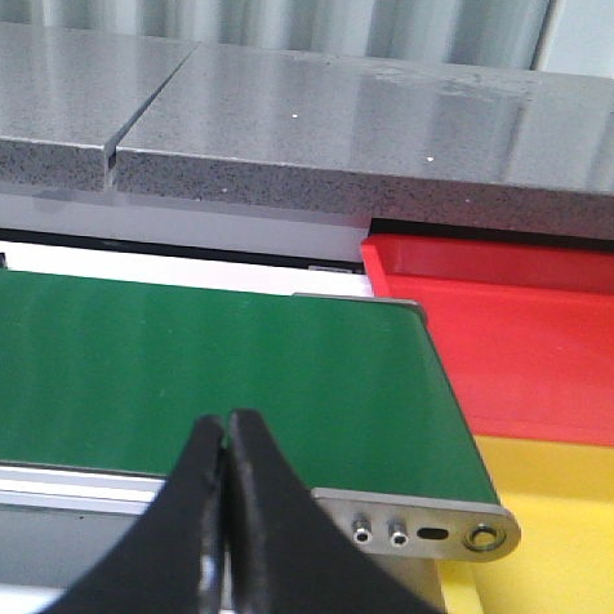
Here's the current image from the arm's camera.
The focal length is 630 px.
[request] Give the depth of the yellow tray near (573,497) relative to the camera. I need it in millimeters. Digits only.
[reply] 340
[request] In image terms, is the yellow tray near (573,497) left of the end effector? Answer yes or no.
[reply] No
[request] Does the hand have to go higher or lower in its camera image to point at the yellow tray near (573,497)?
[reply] down
